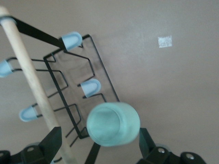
Operator: How wide should I open the fingers to get around the cup near column 113, row 124 in m? Digits only.
Robot: 0.06
Operator: How long is the cup near column 113, row 124, measured along its longest visible side in m? Digits only.
Robot: 0.10
Operator: Quick one: depth of the cup near column 113, row 124 in m? Digits only.
Robot: 0.20
